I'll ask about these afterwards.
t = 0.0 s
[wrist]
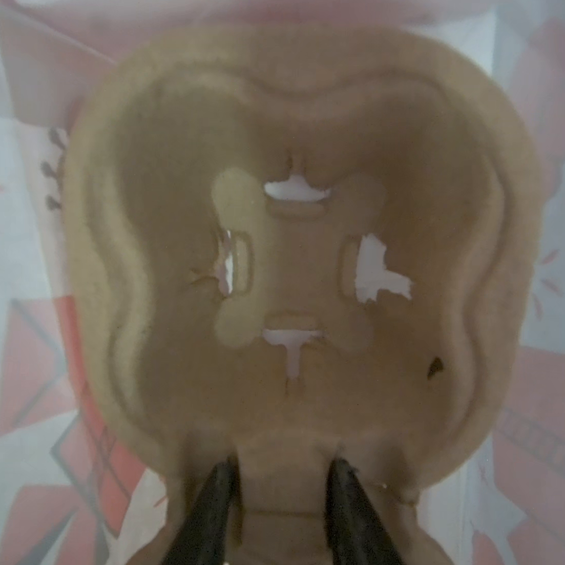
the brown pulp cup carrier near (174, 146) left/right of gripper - left
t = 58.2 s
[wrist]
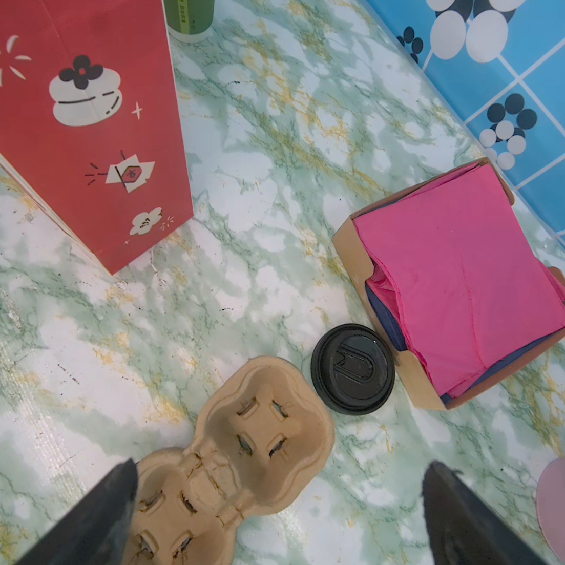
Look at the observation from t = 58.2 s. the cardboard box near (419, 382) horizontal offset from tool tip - 15.4 centimetres to the right
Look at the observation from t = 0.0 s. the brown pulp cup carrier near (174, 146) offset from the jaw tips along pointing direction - 3.0 centimetres
